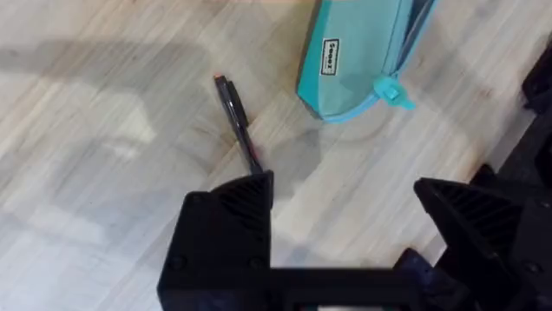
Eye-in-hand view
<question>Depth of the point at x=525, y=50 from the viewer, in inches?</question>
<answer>Estimated at 19.0in.</answer>
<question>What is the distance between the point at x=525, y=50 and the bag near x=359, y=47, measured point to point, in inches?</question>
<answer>Just about 14.8in.</answer>
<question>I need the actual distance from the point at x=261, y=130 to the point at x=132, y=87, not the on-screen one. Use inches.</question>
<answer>Looks like 5.0in.</answer>
